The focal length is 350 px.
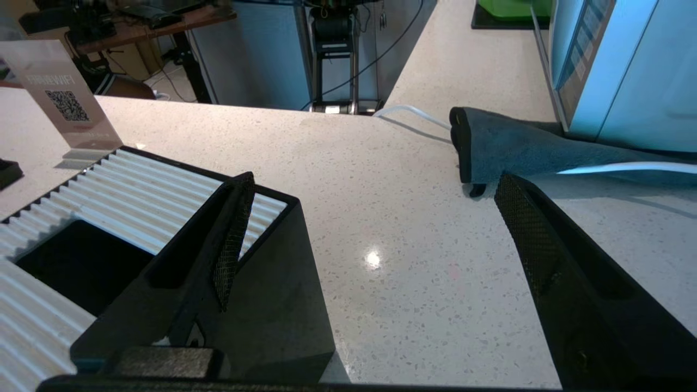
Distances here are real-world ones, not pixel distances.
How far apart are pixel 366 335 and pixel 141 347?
0.224 meters

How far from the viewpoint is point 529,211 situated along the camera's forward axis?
107mm

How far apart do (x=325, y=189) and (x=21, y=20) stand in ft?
4.211

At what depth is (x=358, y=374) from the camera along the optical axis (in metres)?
0.243

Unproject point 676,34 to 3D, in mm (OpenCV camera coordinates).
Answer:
(280, -140, 302)

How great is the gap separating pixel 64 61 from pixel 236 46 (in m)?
1.379

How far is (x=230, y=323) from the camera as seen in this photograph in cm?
13.6

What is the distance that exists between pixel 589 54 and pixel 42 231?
0.450m

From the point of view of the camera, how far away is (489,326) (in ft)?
0.848

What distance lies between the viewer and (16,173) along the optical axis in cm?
47.0

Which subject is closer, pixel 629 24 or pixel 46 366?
pixel 46 366

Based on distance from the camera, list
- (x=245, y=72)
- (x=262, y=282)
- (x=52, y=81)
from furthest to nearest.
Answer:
(x=245, y=72) → (x=52, y=81) → (x=262, y=282)

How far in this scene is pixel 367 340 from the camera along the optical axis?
0.856 feet

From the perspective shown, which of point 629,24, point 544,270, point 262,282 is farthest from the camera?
point 629,24

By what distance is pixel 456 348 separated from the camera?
0.249m

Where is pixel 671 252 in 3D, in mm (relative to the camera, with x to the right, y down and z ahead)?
(266, 46, 291)

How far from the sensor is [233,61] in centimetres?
170.9

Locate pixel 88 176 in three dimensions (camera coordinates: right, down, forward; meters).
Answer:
(-0.145, -0.012, 0.192)

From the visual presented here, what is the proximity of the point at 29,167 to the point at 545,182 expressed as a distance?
0.672m

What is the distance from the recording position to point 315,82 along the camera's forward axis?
1289 millimetres

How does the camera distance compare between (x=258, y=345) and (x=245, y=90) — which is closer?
(x=258, y=345)

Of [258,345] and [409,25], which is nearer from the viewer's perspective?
[258,345]

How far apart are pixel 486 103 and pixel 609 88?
0.564 feet
